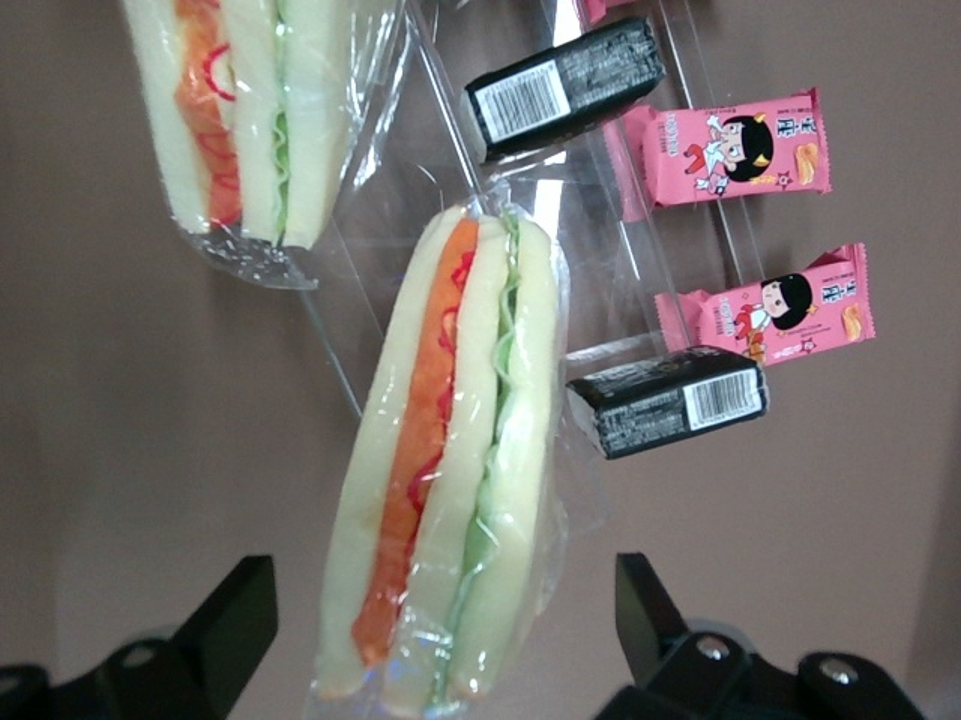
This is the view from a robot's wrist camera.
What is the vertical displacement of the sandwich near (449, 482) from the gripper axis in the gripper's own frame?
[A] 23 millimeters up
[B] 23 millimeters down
A
